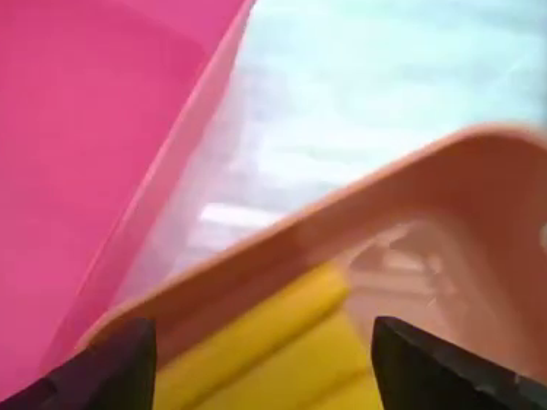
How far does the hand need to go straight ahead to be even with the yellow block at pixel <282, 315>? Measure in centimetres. Roughly 4.5 cm ahead of the tips.
